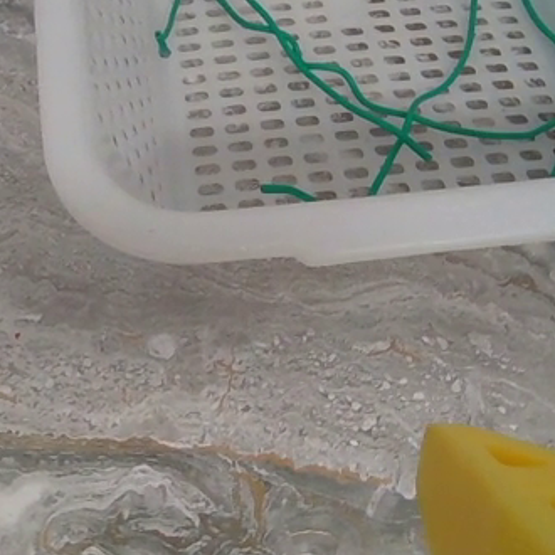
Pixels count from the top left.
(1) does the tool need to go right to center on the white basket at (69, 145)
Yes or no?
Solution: no
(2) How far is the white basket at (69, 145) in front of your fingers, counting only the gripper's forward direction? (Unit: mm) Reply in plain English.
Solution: The approach depth from the fingertips to the white basket at (69, 145) is about 95 mm.
